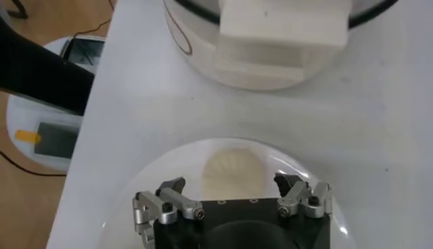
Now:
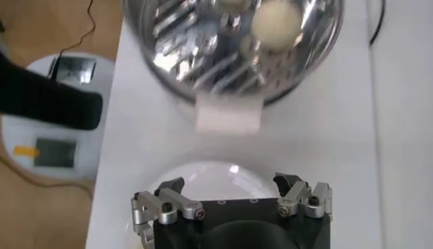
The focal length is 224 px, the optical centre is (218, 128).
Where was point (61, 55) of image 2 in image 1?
[75, 37]
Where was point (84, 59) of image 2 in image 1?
[97, 43]
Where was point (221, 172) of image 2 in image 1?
[252, 158]
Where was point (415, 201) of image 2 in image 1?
out of view
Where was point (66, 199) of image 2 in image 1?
hidden
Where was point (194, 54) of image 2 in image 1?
out of view
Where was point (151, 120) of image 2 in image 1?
[156, 81]
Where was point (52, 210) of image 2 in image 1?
[53, 206]
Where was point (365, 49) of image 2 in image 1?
out of view
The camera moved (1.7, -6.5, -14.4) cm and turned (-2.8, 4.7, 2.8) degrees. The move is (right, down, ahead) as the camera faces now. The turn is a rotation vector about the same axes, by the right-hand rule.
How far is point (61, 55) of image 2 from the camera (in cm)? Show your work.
In image 1: (75, 37)
Lens distortion: small
Corrected for the turn = (75, 37) rotated by (2.8, -4.7, -2.8) degrees = (39, 26)
Disparity in y = 26 - 55 = -29 px
Pixels from centre = 26 - 128 = -102 px
Depth = (focal length · move down - pixels from centre · move ahead) / disparity = (224 · (-6.5) - (-102) · (-14.4)) / (-29) = (-1456 - 1468.8) / (-29) = -2924.8 / (-29) = 100.9 cm
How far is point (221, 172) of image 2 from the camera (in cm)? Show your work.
In image 1: (252, 158)
Lens distortion: small
Corrected for the turn = (252, 158) rotated by (2.8, -4.7, -2.8) degrees = (234, 145)
Disparity in y = 145 - 172 = -27 px
Pixels from centre = 145 - 128 = 17 px
Depth = (focal length · move down - pixels from centre · move ahead) / disparity = (224 · (-6.5) - 17 · (-14.4)) / (-27) = (-1456 - (-244.8)) / (-27) = -1211.2 / (-27) = 44.9 cm
